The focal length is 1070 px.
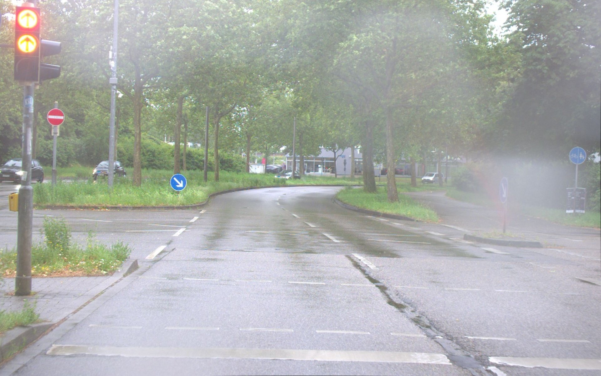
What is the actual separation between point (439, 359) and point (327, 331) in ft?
5.13

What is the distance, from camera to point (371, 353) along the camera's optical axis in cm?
915

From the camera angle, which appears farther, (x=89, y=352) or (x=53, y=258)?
(x=53, y=258)

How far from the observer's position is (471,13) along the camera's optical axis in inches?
1822

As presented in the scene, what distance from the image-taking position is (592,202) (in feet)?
124

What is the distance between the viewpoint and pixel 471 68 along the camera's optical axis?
4329 centimetres

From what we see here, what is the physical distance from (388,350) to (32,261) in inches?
278

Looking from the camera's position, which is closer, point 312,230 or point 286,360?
point 286,360

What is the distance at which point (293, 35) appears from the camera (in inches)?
1921

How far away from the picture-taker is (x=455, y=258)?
19.8 m

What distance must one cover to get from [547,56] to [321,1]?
1026 cm

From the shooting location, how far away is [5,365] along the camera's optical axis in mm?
7893

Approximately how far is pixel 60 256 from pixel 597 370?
8403mm

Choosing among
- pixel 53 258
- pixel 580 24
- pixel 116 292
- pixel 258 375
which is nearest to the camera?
pixel 258 375

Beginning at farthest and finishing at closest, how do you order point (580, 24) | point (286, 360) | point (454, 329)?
point (580, 24)
point (454, 329)
point (286, 360)

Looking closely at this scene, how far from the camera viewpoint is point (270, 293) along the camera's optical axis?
43.0 feet

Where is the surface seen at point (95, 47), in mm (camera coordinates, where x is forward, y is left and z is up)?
(43169, 8196, 5475)

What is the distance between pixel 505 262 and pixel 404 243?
377 centimetres

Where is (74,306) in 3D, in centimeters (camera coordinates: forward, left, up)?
(1167, 244, -132)

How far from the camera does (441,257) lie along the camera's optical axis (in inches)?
777

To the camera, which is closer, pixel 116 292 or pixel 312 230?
pixel 116 292

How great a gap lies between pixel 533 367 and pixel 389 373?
4.68 feet

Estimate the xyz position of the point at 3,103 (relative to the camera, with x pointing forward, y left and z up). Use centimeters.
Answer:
(7020, 1933, 521)
